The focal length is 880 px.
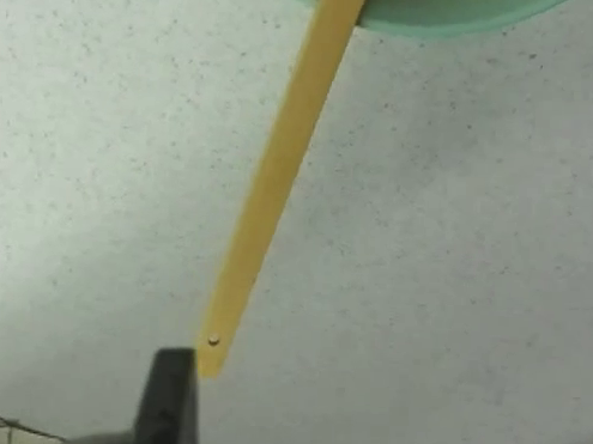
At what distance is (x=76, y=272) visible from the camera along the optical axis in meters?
0.528

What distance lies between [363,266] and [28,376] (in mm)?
251

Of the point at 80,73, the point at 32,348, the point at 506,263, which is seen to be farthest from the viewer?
the point at 32,348

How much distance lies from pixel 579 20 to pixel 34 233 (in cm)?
31.5

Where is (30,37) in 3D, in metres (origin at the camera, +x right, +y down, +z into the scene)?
(-0.131, -0.091, 0.432)

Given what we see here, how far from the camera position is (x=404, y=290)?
520 millimetres

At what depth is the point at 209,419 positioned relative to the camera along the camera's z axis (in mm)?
607

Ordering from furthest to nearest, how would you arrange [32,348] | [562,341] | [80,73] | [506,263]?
[32,348] → [562,341] → [506,263] → [80,73]

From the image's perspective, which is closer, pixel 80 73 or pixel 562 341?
pixel 80 73

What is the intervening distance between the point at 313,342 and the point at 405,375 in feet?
0.213

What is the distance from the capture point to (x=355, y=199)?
481 millimetres

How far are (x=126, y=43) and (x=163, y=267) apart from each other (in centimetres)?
14.5

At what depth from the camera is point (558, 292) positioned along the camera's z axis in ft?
1.681

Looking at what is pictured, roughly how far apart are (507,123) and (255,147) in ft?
0.420

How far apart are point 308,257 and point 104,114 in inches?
5.57

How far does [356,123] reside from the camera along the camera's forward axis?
0.451 m

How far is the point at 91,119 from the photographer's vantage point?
0.459 metres

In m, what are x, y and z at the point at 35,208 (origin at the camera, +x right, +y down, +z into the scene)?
(-0.150, -0.007, 0.499)

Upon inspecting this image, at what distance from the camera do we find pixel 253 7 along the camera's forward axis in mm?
415

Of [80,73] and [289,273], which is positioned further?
[289,273]

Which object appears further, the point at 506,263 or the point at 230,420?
the point at 230,420

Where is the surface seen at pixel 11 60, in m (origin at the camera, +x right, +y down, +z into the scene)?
(-0.143, -0.081, 0.440)

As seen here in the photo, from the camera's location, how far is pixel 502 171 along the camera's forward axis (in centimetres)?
46.4
